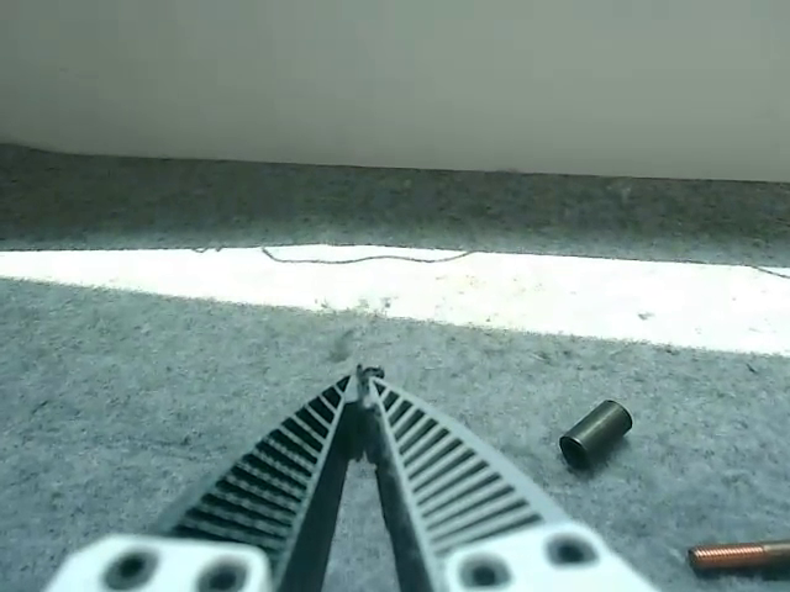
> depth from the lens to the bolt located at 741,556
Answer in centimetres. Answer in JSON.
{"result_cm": 22.8}
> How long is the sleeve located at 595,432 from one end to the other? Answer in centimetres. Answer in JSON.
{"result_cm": 3.8}
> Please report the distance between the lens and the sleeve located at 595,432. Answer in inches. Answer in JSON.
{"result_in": 10.4}
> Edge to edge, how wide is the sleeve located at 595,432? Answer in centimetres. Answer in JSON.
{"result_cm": 1.8}
